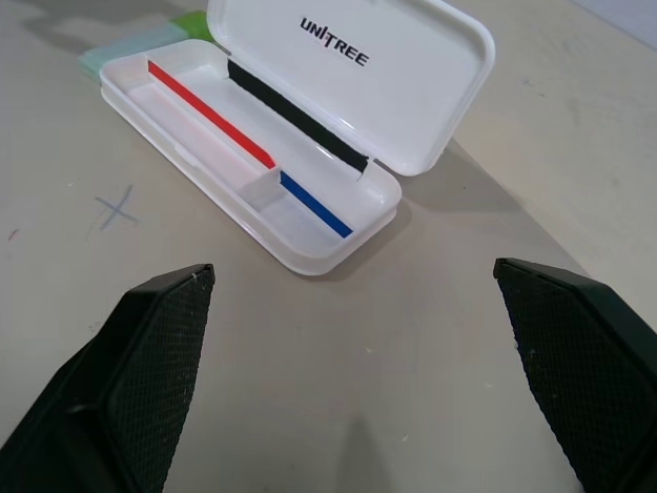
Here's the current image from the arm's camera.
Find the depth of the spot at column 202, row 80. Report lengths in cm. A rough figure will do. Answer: 28 cm.
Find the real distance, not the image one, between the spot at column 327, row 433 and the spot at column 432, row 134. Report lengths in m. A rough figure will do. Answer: 0.16 m.
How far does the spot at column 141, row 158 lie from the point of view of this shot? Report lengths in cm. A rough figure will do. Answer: 24 cm.
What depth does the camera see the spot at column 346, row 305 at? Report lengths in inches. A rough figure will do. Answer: 8 in.
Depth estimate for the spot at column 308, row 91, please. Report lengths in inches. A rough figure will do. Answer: 10 in.
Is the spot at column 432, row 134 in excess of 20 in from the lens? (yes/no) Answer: No.
